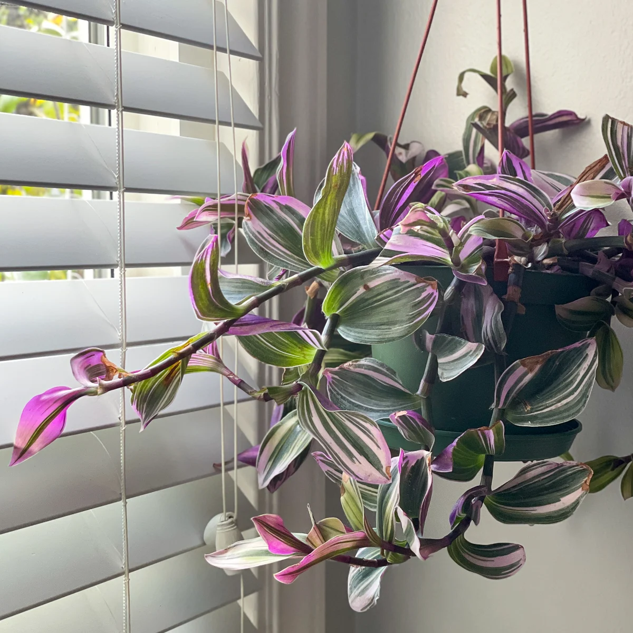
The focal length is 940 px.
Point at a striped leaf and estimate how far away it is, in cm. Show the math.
Position in the image: (327, 209)
Opposite edges: (312, 262), (346, 142)
Span in the image = √((346 - 312)² + (262 - 142)²) = 125 px
Real span ≈ 7.0 cm
Depth = focal length · real span / span in the image = 940 · 7.0 / 125 = 52.6 cm
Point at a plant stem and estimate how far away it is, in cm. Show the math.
Position in the image: (230, 322)
Opposite edges: (98, 392), (377, 248)
Span in the image = √((377 - 98)² + (392 - 248)²) = 314 px
Real span ≈ 18.0 cm
Depth = focal length · real span / span in the image = 940 · 18.0 / 314 = 53.9 cm
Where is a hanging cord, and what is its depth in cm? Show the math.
Position in the image: (238, 270)
Opposite edges: (224, 0), (242, 629)
Span in the image = √((242 - 224)² + (629 - 0)²) = 629 px
Real span ≈ 49.8 cm
Depth = focal length · real span / span in the image = 940 · 49.8 / 629 = 74.4 cm
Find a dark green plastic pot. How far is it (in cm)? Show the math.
Position in the image: (480, 380)
Opposite edges: (393, 447), (586, 278)
Span in the image = √((586 - 393)² + (447 - 278)²) = 257 px
Real span ≈ 16.1 cm
Depth = focal length · real span / span in the image = 940 · 16.1 / 257 = 58.9 cm
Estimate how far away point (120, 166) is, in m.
0.690
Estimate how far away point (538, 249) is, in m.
0.594
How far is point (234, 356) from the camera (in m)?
0.817
